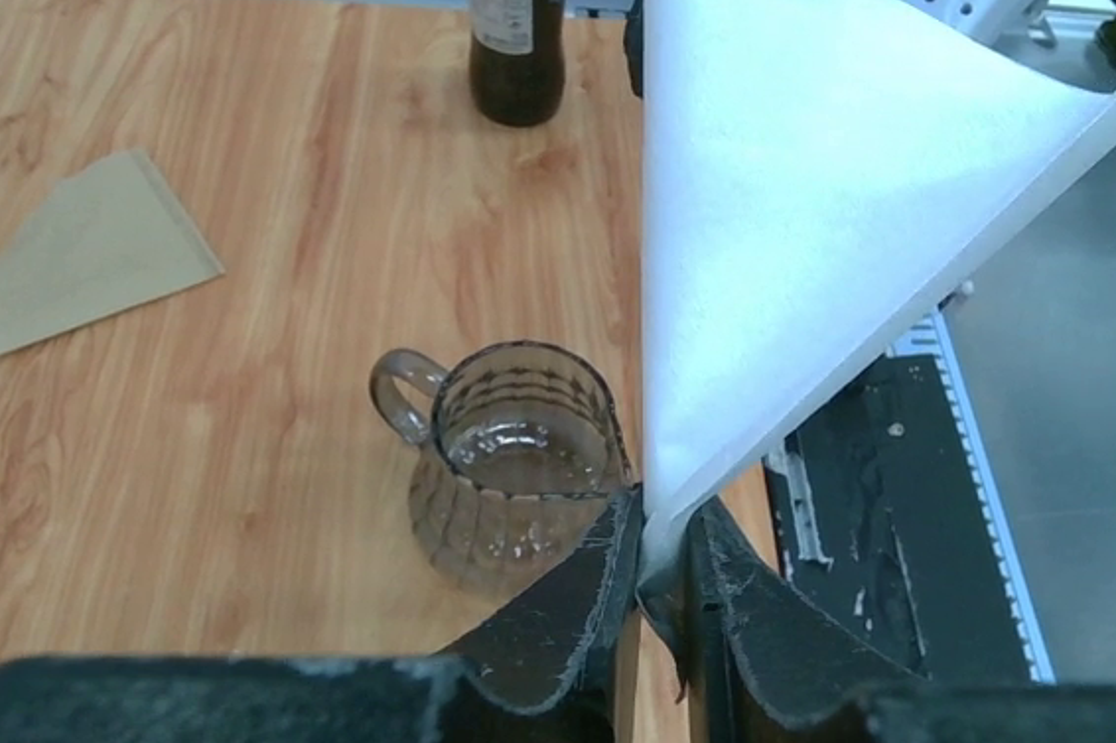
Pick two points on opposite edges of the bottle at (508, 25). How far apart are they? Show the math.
Physical size ≈ 5.2 cm
Opposite edges: (474, 25), (560, 25)
Apparent size = 560 - 474 = 86 px
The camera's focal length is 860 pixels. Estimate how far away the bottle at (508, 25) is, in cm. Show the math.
Depth = focal length * physical size / apparent size = 860 * 5.2 / 86 = 52.0 cm
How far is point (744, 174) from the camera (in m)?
0.134
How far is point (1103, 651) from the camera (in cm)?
43.6
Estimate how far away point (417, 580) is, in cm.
40.8
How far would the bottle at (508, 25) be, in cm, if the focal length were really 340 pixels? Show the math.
Depth = focal length * physical size / apparent size = 340 * 5.2 / 86 = 20.6 cm
